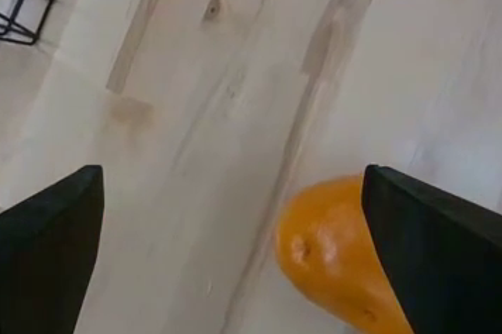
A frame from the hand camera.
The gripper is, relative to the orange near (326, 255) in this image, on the left.
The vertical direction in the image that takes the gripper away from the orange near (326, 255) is up.
